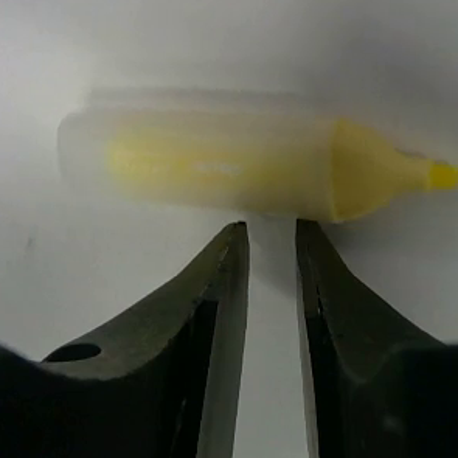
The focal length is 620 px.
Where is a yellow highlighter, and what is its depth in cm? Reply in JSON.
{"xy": [306, 166], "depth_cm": 13.8}
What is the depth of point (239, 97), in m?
0.15
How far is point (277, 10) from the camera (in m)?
0.14
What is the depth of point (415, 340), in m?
0.08
